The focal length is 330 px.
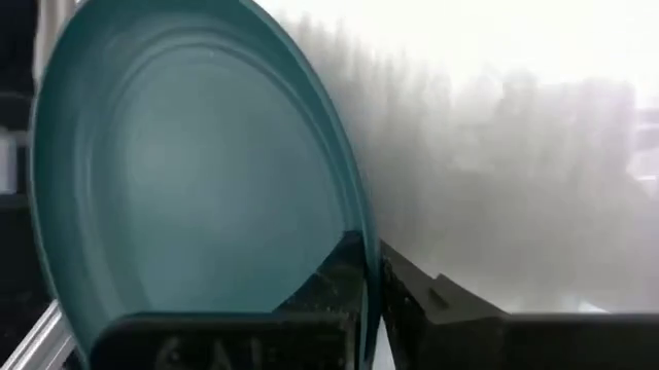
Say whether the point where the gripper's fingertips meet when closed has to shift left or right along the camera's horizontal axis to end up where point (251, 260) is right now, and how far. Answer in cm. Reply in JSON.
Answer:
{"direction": "left", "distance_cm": 4.4}

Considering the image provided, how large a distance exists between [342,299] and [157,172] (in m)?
0.13

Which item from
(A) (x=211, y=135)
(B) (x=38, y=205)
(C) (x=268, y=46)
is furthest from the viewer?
(B) (x=38, y=205)

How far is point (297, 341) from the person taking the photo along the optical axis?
3.6 centimetres

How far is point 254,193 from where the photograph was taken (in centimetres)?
13.7

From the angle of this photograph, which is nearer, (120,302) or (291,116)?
(291,116)

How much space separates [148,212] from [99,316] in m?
0.06

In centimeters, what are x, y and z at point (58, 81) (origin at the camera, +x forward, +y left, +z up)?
(15.8, 13.0, 5.0)

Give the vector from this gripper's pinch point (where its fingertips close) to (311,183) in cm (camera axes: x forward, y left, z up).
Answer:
(2.0, 1.8, 2.0)

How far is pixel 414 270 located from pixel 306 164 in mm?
66

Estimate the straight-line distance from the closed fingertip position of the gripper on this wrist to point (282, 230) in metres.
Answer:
0.04

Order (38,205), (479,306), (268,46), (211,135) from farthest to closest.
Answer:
(38,205) → (211,135) → (268,46) → (479,306)

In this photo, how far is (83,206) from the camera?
17.6 centimetres

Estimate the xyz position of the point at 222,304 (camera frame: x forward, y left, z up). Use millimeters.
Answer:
(144, 47, -51)

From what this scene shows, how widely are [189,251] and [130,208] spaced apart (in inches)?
1.70

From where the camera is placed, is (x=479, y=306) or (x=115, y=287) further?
(x=115, y=287)

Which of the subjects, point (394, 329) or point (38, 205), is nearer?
point (394, 329)

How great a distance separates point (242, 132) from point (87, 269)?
0.393 ft

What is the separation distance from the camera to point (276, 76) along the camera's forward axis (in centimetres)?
12.6

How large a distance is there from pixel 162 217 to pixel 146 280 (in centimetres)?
3.4

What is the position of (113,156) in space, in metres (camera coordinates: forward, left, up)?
(0.168, 0.110, 0.015)

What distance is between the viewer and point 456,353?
4.7 cm

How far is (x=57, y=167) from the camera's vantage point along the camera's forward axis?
6.73 inches

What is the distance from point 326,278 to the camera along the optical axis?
72 millimetres

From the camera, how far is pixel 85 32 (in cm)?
14.7

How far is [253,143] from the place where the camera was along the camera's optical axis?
13.6 centimetres

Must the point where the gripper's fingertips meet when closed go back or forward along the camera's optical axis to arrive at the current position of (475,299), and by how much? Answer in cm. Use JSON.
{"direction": "back", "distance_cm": 4.7}
